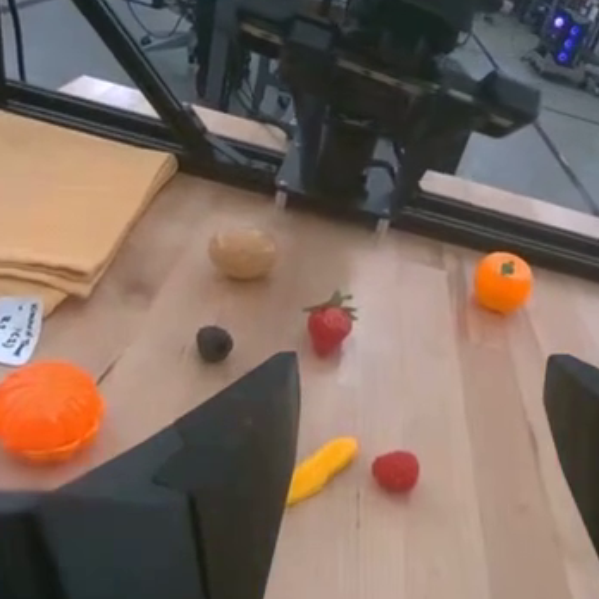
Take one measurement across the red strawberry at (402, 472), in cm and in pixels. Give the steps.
Real size ≈ 2.7 cm
Opposite edges: (372, 472), (419, 472)
Size in pixels = 419 − 372 = 47 px
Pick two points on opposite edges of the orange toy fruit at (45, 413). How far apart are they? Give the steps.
Real size ≈ 5.1 cm
Opposite edges: (45, 362), (45, 462)
Size in pixels = 462 − 362 = 100 px
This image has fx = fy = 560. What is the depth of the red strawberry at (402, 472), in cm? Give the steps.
Depth = focal length × real size ÷ size in pixels = 560 × 2.7 ÷ 47 = 32.2 cm
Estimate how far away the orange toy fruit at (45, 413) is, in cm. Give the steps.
Depth = focal length × real size ÷ size in pixels = 560 × 5.1 ÷ 100 = 28.6 cm
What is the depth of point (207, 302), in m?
0.416
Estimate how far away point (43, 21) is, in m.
2.848
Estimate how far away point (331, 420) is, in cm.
35.8
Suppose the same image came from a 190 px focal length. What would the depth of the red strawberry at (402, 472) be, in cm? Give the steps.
Depth = focal length × real size ÷ size in pixels = 190 × 2.7 ÷ 47 = 10.9 cm
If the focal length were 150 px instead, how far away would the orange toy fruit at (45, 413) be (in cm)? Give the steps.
Depth = focal length × real size ÷ size in pixels = 150 × 5.1 ÷ 100 = 7.7 cm
